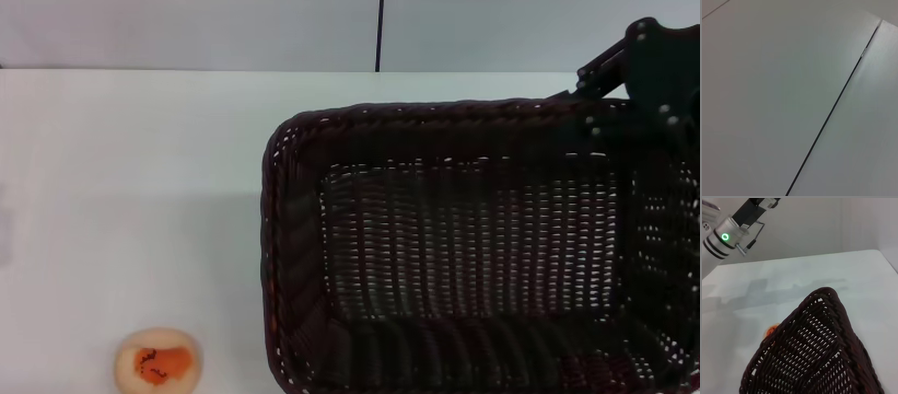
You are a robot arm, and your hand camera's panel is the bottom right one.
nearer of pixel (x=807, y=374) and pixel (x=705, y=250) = pixel (x=807, y=374)
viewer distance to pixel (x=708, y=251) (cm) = 51.6
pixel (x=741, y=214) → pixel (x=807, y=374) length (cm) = 33.7
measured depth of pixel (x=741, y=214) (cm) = 50.5
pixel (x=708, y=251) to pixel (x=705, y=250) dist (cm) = 0.5
